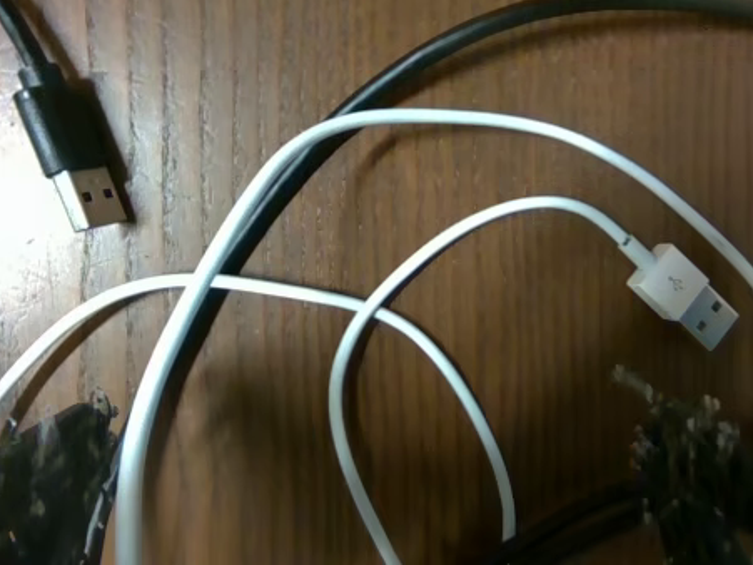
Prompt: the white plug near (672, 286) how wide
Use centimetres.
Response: 1.4 centimetres

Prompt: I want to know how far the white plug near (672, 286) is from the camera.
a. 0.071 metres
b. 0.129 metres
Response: b

